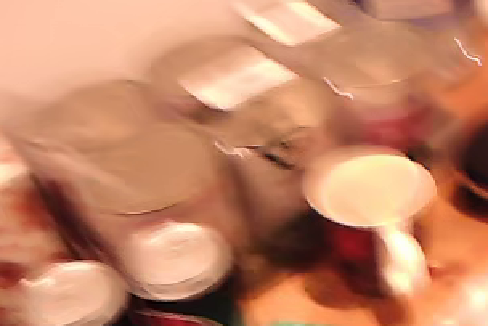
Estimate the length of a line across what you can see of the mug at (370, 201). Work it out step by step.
Physical span ~ 11.4 cm
Opposite edges: (370, 146), (370, 294)
Span in the image = 294 - 146 = 148 px
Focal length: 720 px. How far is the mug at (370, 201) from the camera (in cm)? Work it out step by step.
Distance from the camera = focal length * physical span / span in the image = 720 * 11.4 / 148 = 55.5 cm
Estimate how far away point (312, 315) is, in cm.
54.5
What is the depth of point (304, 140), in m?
0.521
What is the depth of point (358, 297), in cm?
55.0
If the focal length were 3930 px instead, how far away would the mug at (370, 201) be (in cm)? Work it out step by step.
Distance from the camera = focal length * physical span / span in the image = 3930 * 11.4 / 148 = 302.7 cm
